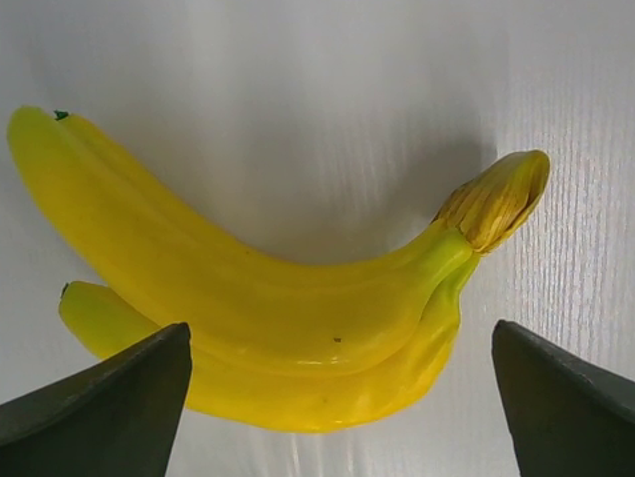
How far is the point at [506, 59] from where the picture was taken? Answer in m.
0.213m, roughly.
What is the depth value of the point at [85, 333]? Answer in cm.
19.5cm or so.
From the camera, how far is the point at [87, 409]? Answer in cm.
That's 9.2cm.
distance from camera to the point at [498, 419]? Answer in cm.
Roughly 24.9cm.
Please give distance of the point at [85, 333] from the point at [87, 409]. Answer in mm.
Estimated: 113mm.
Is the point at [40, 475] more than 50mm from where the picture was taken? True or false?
true
